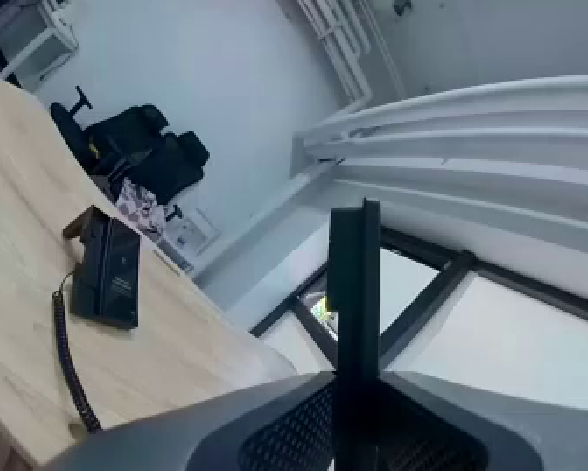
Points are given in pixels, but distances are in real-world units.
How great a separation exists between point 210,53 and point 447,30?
2.160 metres

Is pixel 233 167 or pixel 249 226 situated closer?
pixel 249 226

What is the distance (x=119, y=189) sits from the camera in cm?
189.7

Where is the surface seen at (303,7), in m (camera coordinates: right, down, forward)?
(-0.023, -2.299, 2.265)

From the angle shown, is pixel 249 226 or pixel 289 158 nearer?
pixel 249 226

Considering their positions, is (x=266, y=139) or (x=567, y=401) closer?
(x=567, y=401)

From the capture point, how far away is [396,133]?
5.038 ft

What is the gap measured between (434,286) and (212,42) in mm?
2846

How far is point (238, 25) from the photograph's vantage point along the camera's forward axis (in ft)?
7.687

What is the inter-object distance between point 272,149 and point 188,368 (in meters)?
2.549

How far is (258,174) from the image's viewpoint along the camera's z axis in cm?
279.0

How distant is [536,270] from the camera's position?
2.892 ft

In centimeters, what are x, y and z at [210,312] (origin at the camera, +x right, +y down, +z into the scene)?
(-27.8, 24.8, 86.4)

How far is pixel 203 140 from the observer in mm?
2528

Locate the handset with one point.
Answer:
(91,279)

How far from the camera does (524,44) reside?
123.0cm

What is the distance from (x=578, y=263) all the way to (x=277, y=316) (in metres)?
1.846

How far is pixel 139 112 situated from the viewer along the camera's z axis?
7.165 ft
